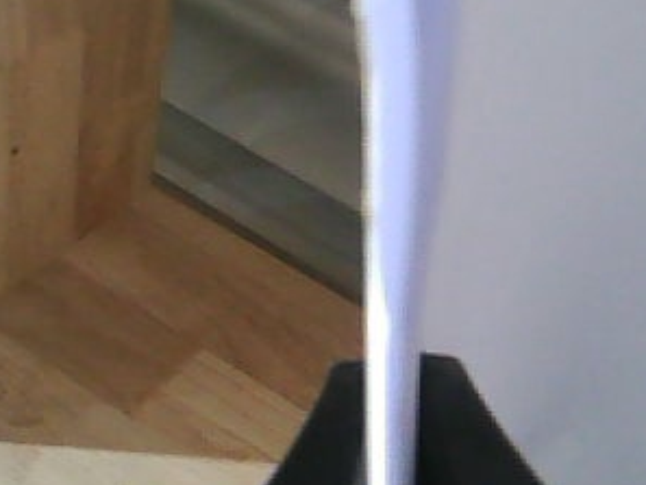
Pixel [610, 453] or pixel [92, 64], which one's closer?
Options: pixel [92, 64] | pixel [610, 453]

pixel [610, 453]

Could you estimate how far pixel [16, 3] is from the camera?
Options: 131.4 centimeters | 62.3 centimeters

62.3 centimeters

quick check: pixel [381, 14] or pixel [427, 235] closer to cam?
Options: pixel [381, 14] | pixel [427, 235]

pixel [381, 14]

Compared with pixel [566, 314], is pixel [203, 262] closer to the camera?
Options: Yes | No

No

